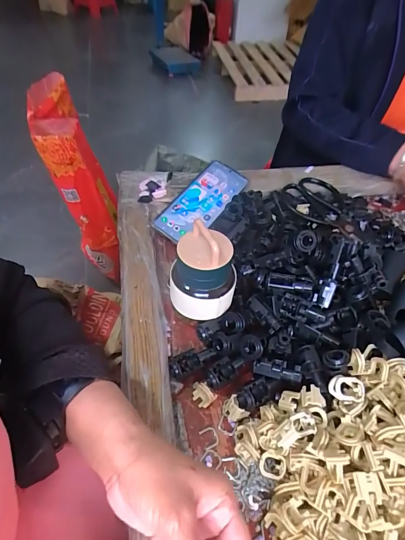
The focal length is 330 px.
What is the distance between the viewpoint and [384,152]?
0.57 m

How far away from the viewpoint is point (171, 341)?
40.7 centimetres

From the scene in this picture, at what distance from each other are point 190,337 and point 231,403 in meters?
0.09

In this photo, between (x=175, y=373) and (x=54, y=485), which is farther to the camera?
(x=175, y=373)

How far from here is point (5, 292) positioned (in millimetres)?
275

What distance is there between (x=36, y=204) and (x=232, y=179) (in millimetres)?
1532

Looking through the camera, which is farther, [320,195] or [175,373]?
[320,195]

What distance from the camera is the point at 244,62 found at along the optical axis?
245.3cm

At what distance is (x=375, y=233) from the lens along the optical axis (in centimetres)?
52.9

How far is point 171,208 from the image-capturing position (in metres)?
0.52

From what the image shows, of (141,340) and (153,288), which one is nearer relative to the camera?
(141,340)

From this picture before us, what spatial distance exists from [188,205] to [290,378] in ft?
0.98

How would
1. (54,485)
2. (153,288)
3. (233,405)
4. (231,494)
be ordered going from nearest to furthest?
(231,494) < (54,485) < (233,405) < (153,288)

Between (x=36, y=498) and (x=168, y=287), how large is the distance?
263mm

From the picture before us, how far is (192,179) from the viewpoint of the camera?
554 mm

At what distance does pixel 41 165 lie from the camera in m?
1.65

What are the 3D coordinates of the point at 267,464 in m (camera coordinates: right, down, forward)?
(0.063, 0.189, 0.324)

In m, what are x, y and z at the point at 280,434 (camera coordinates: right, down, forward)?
(0.073, 0.152, 0.309)

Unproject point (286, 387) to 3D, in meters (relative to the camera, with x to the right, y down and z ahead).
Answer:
(0.090, 0.125, 0.354)

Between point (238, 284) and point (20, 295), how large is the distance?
0.27 meters

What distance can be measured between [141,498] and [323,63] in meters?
0.68

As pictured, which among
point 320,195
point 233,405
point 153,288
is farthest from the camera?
point 320,195

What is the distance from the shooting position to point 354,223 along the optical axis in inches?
20.44
